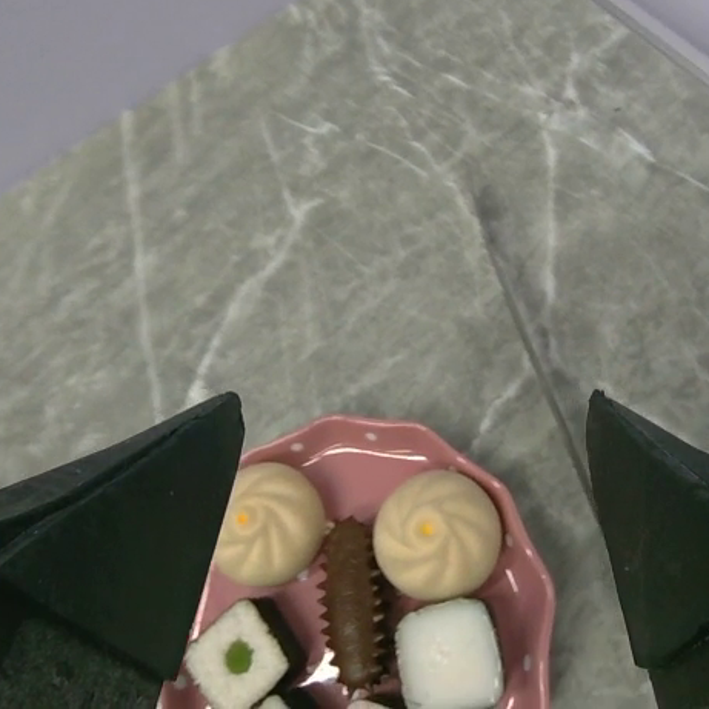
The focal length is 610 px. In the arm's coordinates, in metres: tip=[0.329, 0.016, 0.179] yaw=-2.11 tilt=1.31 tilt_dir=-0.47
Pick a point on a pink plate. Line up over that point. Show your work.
Pink plate: at (356, 459)
Spot straight below the gripper: (506, 505)
Error right in the picture ≈ -0.081 m
Error up in the picture ≈ 0.028 m
Picture right, in the arm's axes = (cos(yaw), sin(yaw)) = (cos(-2.11), sin(-2.11)) = (-0.513, -0.858)
Picture up, in the arm's axes = (-sin(yaw), cos(yaw)) = (0.858, -0.513)
Move = error right × picture right + error up × picture up = -0.081 × (-0.513, -0.858) + 0.028 × (0.858, -0.513) = (0.066, 0.055) m
Target = tip + move = (0.329, 0.016) + (0.066, 0.055) = (0.395, 0.071) m
Distance to move = √(0.066² + 0.055²) = 0.086 m
Lined up already (within 0.02 m)? 0.086 ≥ 0.02, so no
